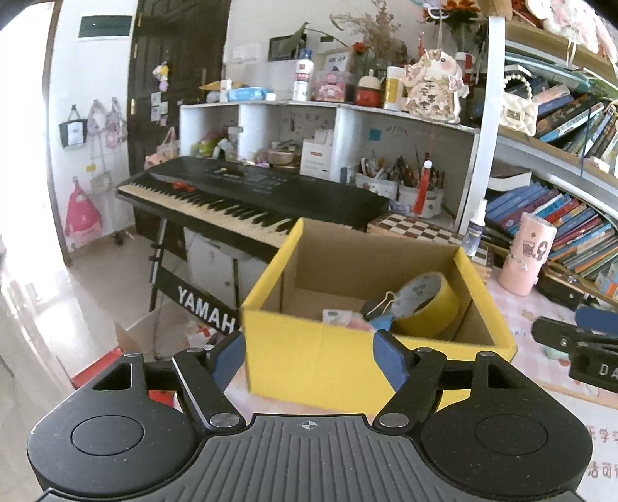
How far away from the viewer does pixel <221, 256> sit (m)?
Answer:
1.217
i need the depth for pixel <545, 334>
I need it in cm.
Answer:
14.0
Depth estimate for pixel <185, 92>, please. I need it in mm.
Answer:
1317
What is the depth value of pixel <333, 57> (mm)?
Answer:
828
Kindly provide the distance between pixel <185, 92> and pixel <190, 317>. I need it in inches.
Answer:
48.8
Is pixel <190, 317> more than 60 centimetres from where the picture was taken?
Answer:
Yep.
